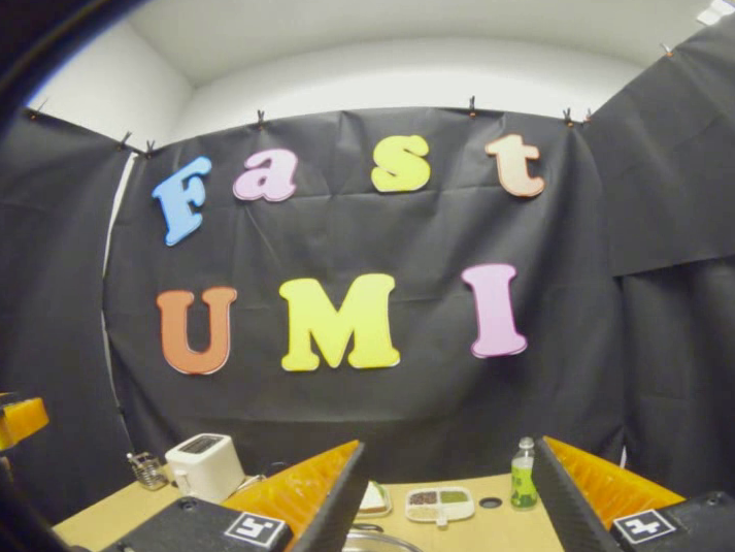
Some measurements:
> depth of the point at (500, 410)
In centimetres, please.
85.4 cm
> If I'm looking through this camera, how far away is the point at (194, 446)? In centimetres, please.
66.8 cm
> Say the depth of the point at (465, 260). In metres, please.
0.978 m
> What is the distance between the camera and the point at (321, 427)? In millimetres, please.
878 mm
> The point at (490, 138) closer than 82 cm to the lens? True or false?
false
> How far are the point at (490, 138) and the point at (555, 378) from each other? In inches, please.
38.5 in
